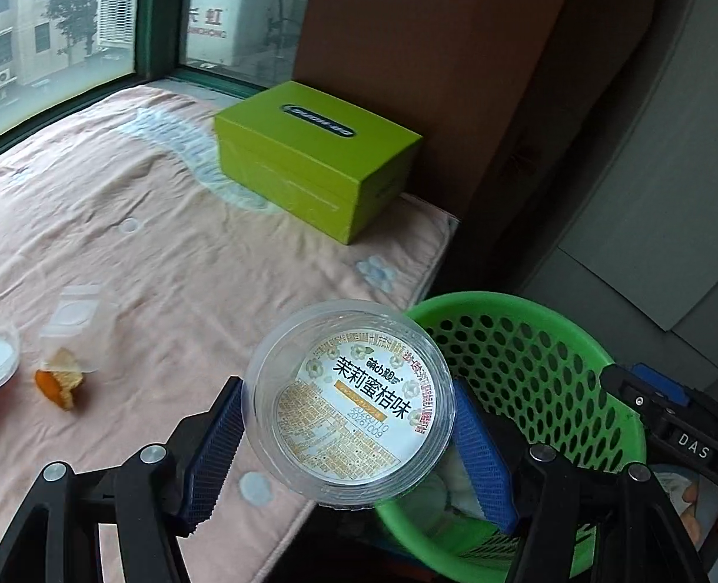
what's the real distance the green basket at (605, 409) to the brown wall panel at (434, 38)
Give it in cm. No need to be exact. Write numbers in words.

forty-four centimetres

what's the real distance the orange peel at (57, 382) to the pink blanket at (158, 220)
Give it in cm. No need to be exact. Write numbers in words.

twenty-two centimetres

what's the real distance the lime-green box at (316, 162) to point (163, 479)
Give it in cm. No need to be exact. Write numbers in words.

thirty-two centimetres

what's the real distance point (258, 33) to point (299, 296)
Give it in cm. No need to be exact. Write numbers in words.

ninety-three centimetres

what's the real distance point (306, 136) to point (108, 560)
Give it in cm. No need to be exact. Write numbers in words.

forty-two centimetres

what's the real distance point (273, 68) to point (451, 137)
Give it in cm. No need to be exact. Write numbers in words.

eighty-three centimetres

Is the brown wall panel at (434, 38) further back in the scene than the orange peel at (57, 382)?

yep

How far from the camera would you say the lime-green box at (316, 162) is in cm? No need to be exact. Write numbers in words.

thirty-three centimetres

